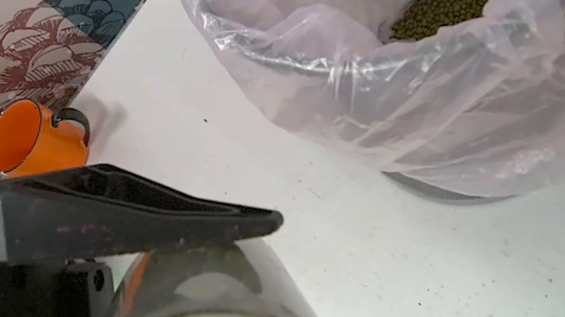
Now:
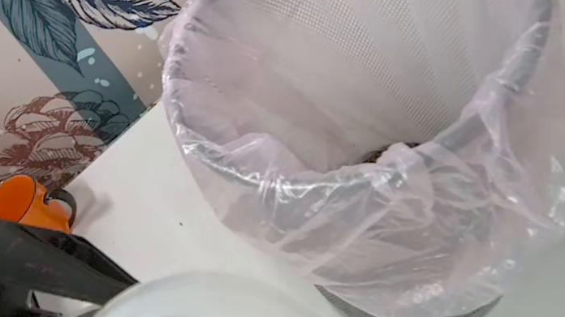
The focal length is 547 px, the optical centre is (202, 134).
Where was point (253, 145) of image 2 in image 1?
[308, 23]
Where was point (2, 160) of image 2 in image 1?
out of view
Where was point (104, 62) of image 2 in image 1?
out of view
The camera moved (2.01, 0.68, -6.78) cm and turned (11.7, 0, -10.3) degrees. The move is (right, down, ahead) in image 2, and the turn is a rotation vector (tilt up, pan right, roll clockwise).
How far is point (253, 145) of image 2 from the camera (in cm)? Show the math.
Match in image 1: (308, 23)
Lens distortion: small, but non-square pixels can throw off triangulation
Depth ≈ 31.2 cm
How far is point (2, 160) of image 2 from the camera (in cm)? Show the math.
Match in image 1: out of view, so can't triangulate
Depth ≈ 80.3 cm
